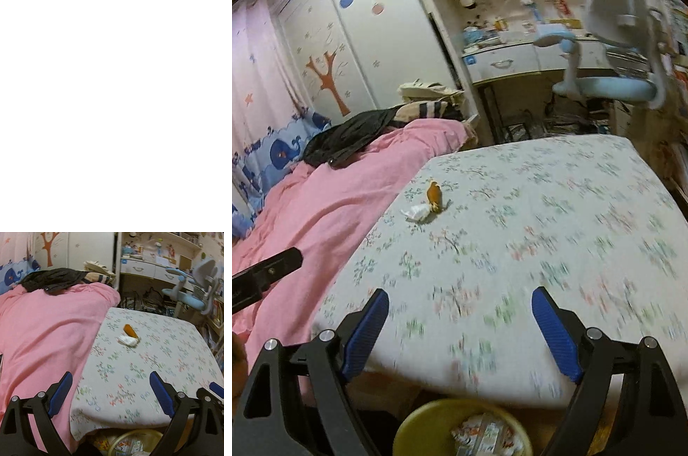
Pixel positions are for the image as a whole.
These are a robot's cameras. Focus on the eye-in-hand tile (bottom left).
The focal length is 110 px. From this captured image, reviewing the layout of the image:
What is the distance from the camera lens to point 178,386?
21.6cm

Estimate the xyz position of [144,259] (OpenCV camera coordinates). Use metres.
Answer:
(0.376, -0.966, 0.894)

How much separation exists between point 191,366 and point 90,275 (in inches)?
33.27

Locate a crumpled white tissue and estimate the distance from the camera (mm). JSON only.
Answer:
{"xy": [128, 340], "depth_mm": 316}

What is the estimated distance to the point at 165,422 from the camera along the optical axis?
15.8cm

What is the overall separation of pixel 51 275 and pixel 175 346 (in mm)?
1076

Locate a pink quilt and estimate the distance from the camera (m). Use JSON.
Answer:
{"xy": [33, 335], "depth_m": 0.224}

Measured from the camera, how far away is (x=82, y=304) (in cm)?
42.9

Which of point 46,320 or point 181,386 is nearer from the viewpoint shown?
point 181,386

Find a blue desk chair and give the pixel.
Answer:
(189, 294)

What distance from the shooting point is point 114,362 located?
267mm

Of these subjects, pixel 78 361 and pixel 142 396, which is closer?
pixel 142 396

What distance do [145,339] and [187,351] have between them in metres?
0.172

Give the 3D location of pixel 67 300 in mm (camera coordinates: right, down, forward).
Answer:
(-210, -203, 439)

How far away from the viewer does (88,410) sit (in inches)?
6.69

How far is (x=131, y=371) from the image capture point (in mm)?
251

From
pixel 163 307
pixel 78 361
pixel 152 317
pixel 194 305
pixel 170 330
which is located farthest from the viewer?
pixel 163 307

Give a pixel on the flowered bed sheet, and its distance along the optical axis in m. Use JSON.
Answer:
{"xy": [163, 353], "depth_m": 0.310}

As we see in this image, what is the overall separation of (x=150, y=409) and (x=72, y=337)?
256mm

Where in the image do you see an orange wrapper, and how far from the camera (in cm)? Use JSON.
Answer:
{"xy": [131, 331], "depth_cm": 35.5}

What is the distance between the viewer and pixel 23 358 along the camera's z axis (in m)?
0.176

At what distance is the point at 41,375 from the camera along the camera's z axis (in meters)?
0.171
